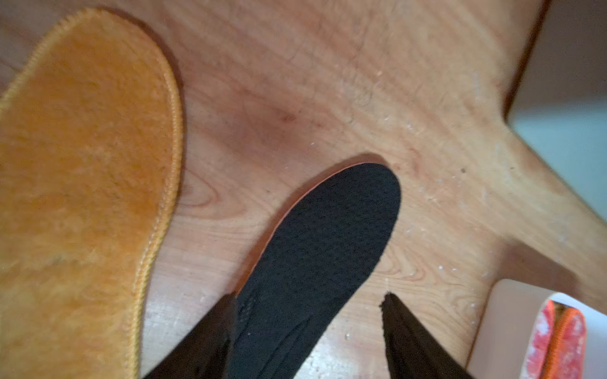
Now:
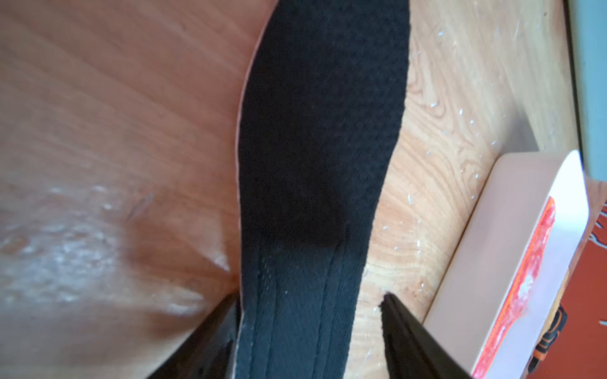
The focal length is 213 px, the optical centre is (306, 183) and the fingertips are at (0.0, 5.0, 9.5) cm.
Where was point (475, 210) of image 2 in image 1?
[478, 333]
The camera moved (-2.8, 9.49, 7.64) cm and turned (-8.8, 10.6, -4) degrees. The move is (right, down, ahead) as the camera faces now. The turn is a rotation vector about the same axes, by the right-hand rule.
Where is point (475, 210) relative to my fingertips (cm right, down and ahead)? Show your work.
Match in image 1: (478, 333)
Lens distortion: small, but non-square pixels can throw off triangulation
Depth ≈ 18.8 cm
Right of the camera = (x − centre x) × depth / focal length = (475 − 306) × 18.8 / 213 = 14.9 cm
Down from the camera = (y − centre y) × depth / focal length = (210 − 183) × 18.8 / 213 = 2.4 cm
Offset = (right, down, depth) − fingertips = (14.9, 2.4, 18.8) − (0.0, 5.0, 9.5) = (14.9, -2.6, 9.3) cm
Between the fingers? no
